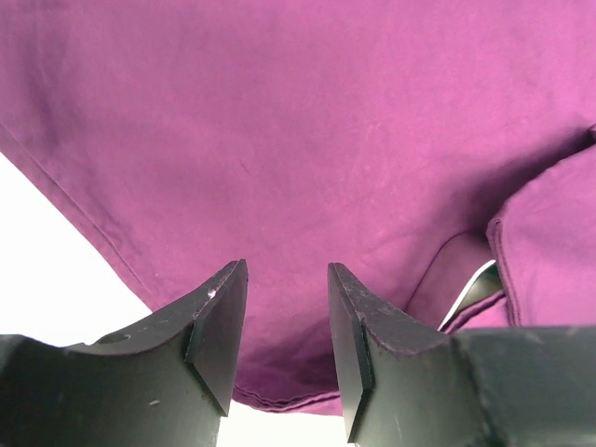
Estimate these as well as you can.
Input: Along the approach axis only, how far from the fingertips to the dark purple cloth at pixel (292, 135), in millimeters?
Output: ~89 mm
